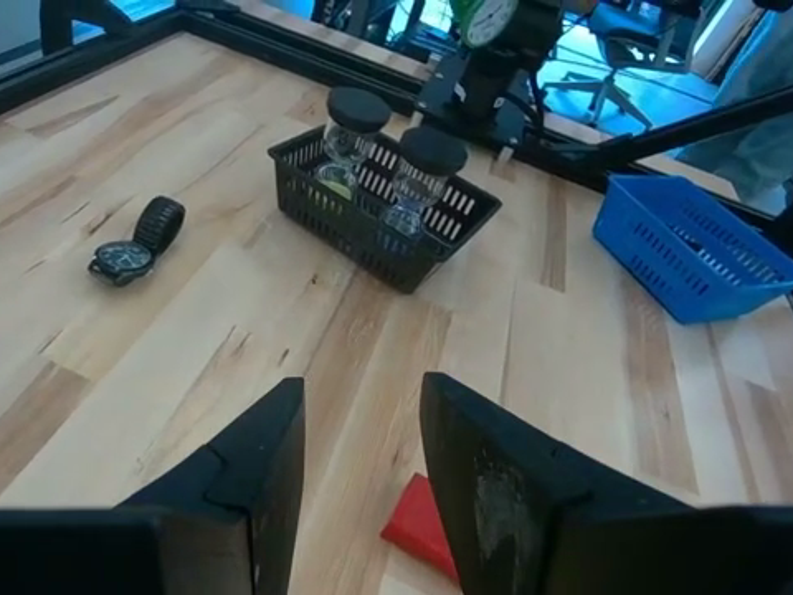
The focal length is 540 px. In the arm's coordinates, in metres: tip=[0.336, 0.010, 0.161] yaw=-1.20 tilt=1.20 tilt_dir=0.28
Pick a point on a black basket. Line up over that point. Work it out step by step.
Black basket: pixel (402, 258)
Going straight down, the gripper lands: below the picture
Gap right in the picture ≈ 0.078 m
Gap up in the picture ≈ 0.231 m
Picture right, in the arm's axes = (cos(yaw), sin(yaw)) = (cos(-1.20), sin(-1.20)) = (0.362, -0.932)
Picture up, in the arm's axes = (-sin(yaw), cos(yaw)) = (0.932, 0.362)
Move = gap right · picture right + gap up · picture up = 0.078 · (0.362, -0.932) + 0.231 · (0.932, 0.362) = (0.244, 0.011) m
Target = tip + move = (0.336, 0.010) + (0.244, 0.011) = (0.580, 0.021) m
Distance to move = √(0.244² + 0.011²) = 0.244 m
Lined up before the move (within 0.02 m)? 0.244 ≥ 0.02, so no
